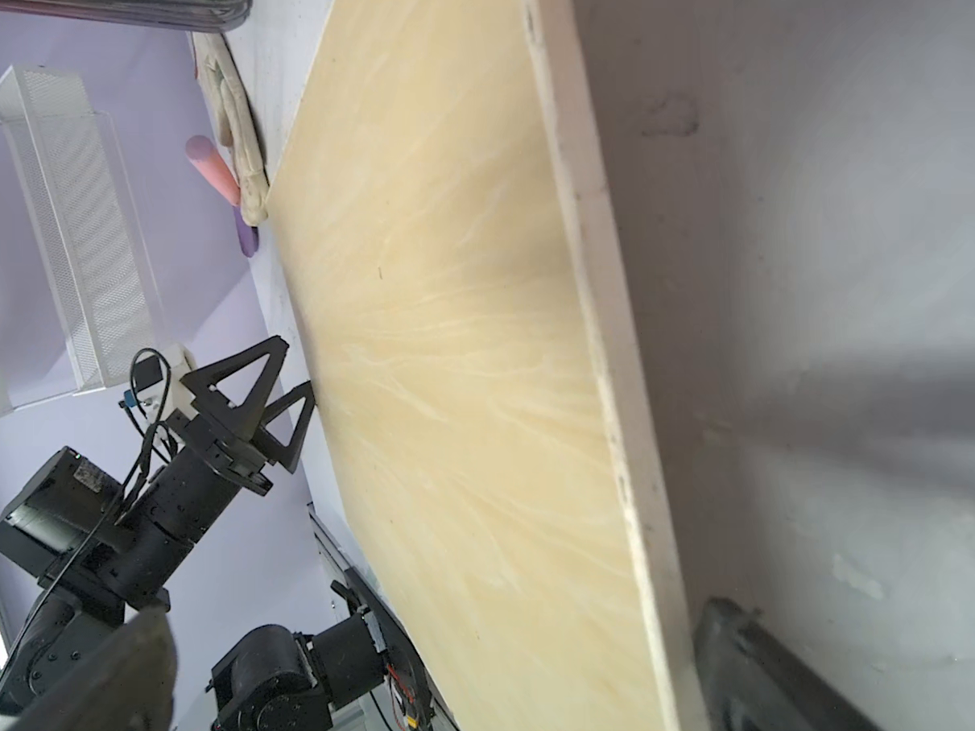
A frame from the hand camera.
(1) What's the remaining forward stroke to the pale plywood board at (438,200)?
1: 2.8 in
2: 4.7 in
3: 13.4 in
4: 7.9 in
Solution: 1
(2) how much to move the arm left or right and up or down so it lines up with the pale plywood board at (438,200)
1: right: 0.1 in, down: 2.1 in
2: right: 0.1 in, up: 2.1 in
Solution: 2
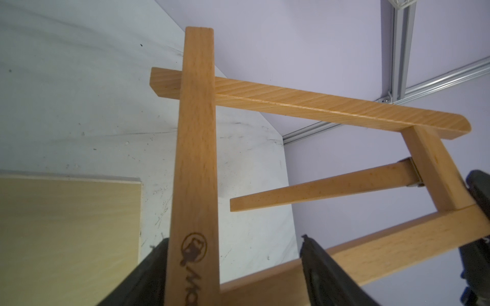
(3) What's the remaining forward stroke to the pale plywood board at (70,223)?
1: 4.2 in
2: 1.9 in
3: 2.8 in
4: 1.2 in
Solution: 2
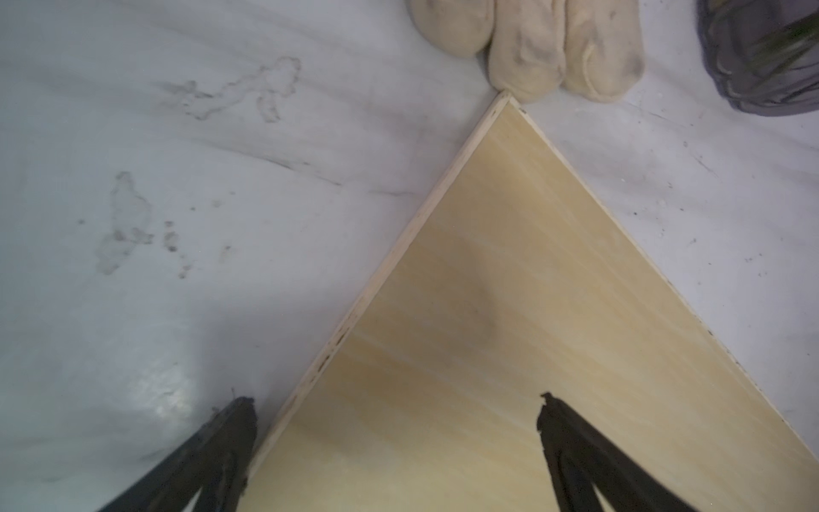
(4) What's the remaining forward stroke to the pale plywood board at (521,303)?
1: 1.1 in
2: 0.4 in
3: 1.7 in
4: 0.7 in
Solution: 3
